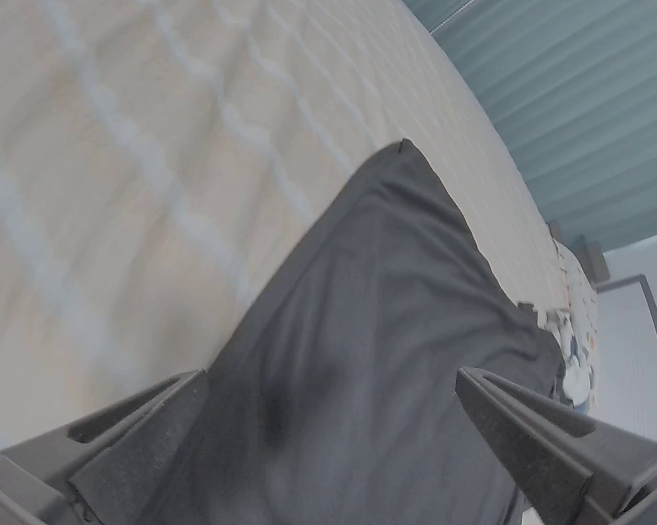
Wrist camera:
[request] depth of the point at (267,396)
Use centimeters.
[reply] ~13.8 centimeters
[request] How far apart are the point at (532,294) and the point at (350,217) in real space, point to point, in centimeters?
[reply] ~61.6 centimeters
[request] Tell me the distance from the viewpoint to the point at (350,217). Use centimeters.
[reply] ~21.5 centimeters
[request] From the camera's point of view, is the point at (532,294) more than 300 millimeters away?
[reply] Yes
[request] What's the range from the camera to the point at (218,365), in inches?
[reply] ~5.0 inches
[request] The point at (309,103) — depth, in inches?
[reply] ~9.1 inches
